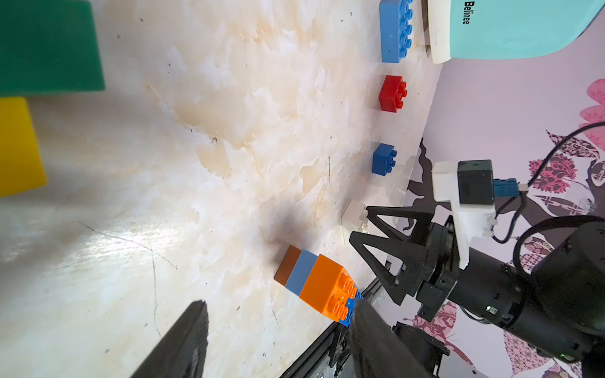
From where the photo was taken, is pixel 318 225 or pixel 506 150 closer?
pixel 318 225

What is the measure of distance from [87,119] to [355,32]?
0.717 ft

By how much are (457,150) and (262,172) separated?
696 mm

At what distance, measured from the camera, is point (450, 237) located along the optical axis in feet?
0.962

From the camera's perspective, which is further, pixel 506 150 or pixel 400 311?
pixel 400 311

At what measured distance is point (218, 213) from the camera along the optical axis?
14.6 centimetres

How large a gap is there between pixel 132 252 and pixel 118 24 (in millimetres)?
83

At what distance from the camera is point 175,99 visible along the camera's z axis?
0.104m

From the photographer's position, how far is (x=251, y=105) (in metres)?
0.143

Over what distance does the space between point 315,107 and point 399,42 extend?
0.146 metres

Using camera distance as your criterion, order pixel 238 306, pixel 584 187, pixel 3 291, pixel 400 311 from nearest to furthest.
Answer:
pixel 3 291 → pixel 238 306 → pixel 584 187 → pixel 400 311

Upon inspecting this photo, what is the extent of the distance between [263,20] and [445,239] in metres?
0.262

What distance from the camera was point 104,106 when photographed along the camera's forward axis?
0.271 feet

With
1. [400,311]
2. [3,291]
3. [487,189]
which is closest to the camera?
[3,291]

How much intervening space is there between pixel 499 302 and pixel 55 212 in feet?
1.092

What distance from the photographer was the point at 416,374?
6.8cm

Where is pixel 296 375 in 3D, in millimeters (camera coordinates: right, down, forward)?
(-10, 214, 340)

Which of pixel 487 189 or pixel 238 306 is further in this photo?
pixel 487 189

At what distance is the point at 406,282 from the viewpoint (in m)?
0.277

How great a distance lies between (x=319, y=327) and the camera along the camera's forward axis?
1.242 feet

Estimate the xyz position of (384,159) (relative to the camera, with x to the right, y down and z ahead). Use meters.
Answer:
(0.109, -0.039, 0.370)

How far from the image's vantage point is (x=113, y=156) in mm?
90

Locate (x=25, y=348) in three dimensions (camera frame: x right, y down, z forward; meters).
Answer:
(-0.096, 0.052, 0.084)
